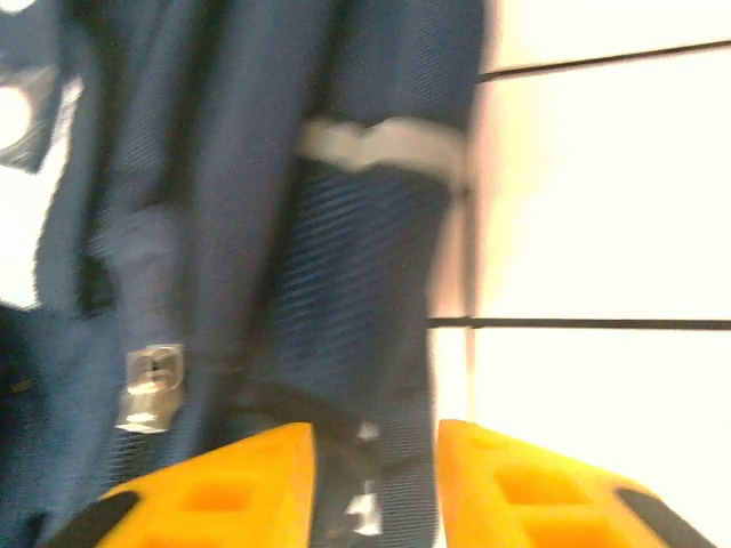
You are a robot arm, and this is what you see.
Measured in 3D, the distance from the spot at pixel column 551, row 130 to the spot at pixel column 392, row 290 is 4.1in.
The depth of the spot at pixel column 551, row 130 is 6.8in.
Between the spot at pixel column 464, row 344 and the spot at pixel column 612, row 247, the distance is 2.5in.
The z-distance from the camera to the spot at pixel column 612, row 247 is 6.3in.
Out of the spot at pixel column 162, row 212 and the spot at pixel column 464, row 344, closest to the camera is the spot at pixel column 162, row 212.
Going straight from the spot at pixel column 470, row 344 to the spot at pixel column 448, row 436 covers 3.7in.
